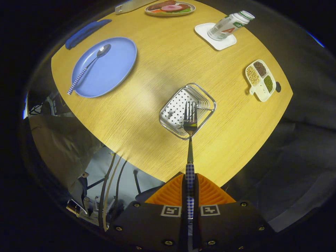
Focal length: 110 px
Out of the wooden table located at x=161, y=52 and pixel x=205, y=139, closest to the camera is the wooden table located at x=161, y=52.
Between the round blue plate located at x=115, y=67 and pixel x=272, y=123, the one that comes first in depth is the round blue plate located at x=115, y=67.
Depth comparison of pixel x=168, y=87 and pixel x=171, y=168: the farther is pixel x=171, y=168.
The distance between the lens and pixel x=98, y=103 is 10.6 inches.
